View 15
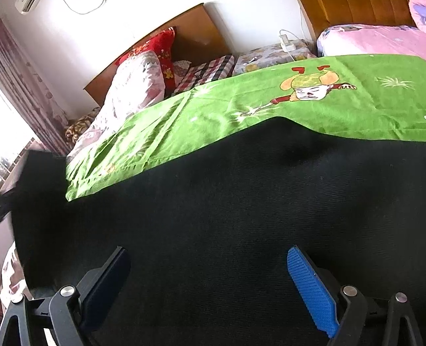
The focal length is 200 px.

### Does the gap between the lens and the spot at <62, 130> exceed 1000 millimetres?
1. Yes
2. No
1

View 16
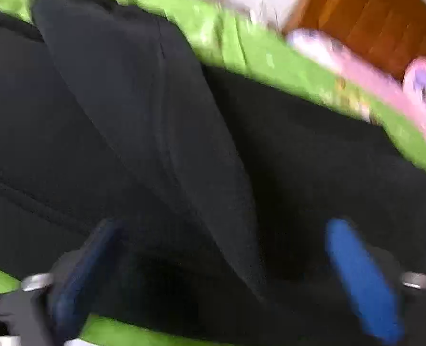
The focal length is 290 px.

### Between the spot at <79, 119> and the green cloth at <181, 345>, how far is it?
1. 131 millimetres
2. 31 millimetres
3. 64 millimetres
1

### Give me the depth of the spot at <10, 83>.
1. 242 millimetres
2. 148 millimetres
2

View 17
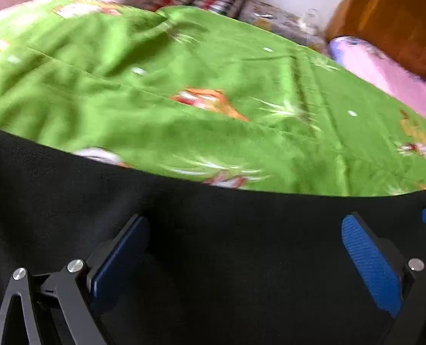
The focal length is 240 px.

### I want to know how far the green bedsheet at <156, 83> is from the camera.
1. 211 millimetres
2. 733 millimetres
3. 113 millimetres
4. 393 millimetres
1

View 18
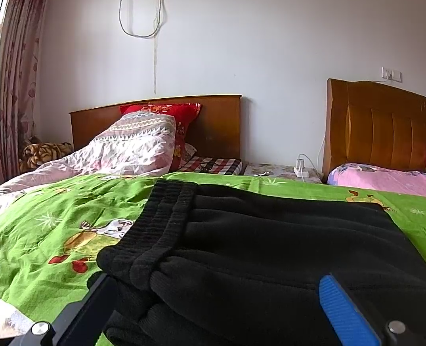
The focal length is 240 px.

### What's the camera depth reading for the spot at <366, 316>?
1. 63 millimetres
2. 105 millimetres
1

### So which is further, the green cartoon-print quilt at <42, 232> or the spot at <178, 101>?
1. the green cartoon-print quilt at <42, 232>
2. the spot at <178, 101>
2

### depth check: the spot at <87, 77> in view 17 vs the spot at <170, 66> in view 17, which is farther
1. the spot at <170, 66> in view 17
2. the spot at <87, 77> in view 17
1

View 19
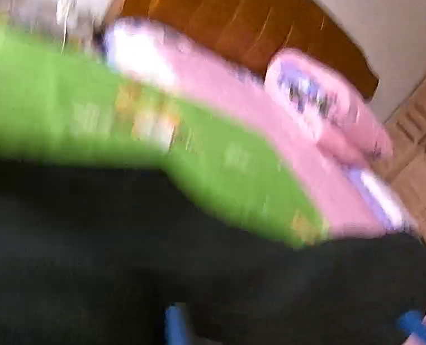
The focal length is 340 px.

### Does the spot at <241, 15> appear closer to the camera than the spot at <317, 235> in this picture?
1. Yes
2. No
2

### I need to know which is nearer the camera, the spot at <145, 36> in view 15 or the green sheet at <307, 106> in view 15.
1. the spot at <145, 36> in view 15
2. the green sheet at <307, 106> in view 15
2

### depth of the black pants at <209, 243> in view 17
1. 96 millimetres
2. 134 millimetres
2

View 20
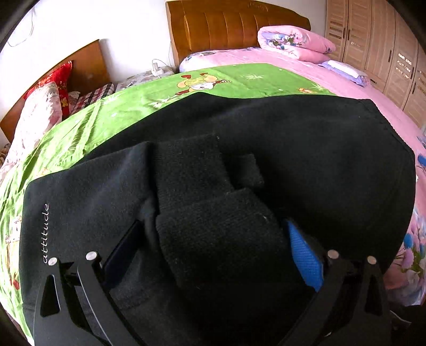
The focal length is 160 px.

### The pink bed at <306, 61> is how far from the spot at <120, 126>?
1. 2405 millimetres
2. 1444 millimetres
2

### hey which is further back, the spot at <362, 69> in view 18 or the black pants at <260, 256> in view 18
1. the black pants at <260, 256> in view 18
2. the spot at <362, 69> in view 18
2

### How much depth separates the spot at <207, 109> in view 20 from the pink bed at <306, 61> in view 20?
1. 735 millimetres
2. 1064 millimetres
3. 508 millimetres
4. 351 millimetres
1

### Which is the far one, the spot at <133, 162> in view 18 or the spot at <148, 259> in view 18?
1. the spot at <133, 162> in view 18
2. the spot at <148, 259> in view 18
1

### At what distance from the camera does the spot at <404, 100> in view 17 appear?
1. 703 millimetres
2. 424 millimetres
1

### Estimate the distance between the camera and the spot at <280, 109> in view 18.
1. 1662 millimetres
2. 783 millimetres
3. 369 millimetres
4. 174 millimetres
1

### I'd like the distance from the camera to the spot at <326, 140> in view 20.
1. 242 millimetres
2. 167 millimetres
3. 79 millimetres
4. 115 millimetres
2

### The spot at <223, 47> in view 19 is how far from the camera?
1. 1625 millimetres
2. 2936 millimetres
1

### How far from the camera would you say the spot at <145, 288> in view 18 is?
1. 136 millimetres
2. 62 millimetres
1

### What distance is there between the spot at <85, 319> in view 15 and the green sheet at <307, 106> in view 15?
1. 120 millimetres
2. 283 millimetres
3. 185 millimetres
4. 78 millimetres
2

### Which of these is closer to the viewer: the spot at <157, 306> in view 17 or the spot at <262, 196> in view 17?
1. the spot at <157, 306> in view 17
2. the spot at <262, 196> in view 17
1

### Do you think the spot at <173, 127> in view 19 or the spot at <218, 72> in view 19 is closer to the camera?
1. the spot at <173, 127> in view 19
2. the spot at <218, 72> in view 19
1

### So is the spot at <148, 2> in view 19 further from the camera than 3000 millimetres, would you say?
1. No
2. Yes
1

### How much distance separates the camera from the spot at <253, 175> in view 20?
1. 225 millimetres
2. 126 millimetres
2

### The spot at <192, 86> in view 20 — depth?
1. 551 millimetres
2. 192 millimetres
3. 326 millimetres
3

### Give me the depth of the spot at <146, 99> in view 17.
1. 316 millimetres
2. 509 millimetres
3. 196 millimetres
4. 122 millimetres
3

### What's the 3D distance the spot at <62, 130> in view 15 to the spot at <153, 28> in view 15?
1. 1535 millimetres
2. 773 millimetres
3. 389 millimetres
1

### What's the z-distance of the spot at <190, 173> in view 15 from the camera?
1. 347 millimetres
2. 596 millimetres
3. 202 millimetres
3

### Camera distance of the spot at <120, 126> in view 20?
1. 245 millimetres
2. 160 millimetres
1

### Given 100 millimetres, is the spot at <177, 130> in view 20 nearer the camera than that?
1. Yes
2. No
2

